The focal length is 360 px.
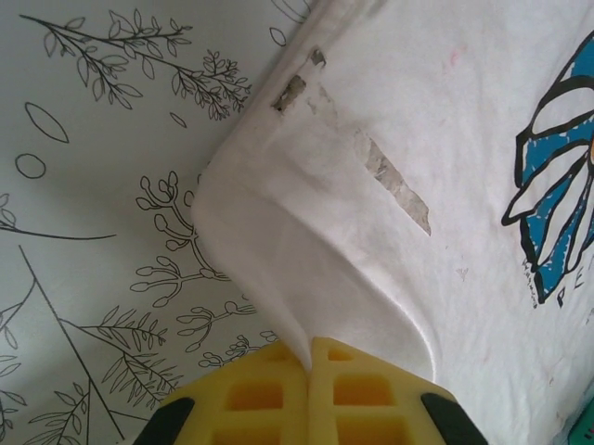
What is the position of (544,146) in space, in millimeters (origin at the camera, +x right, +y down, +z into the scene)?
(151, -47, 221)

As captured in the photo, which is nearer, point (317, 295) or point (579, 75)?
point (317, 295)

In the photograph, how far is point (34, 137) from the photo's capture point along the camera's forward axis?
0.283ft

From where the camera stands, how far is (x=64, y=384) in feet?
0.36

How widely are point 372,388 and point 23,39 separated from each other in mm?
106

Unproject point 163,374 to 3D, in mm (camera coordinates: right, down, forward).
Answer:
(-48, 54, 127)

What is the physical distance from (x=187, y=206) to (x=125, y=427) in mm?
83

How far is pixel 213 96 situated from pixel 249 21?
0.02 meters

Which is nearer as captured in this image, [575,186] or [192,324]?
[192,324]

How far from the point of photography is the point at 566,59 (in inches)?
7.98

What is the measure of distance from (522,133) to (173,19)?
0.19m

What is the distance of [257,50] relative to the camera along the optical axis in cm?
10.8

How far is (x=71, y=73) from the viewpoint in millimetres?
86

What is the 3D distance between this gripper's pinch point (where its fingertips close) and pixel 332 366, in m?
0.02

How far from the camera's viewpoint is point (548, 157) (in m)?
0.23

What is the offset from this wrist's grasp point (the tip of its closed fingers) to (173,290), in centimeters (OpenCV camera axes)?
(-4.4, -1.2, 2.5)

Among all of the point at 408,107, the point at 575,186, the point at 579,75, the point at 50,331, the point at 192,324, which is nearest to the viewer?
the point at 50,331

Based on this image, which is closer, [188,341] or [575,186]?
[188,341]

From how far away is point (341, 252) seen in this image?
0.15 metres

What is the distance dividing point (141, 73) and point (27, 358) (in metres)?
0.09

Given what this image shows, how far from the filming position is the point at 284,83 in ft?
0.38

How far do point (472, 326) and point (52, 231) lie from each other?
250mm

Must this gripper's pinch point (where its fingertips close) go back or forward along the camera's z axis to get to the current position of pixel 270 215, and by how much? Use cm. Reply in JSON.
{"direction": "forward", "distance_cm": 3.4}

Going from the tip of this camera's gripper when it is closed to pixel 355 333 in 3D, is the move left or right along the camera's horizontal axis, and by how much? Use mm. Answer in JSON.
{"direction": "right", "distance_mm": 24}

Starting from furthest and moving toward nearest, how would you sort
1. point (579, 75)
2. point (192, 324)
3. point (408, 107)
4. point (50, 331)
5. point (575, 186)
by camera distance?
point (575, 186), point (579, 75), point (408, 107), point (192, 324), point (50, 331)

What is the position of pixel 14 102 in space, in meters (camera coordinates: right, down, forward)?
(-0.066, -0.028, 0.082)

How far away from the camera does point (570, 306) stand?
35.1 cm
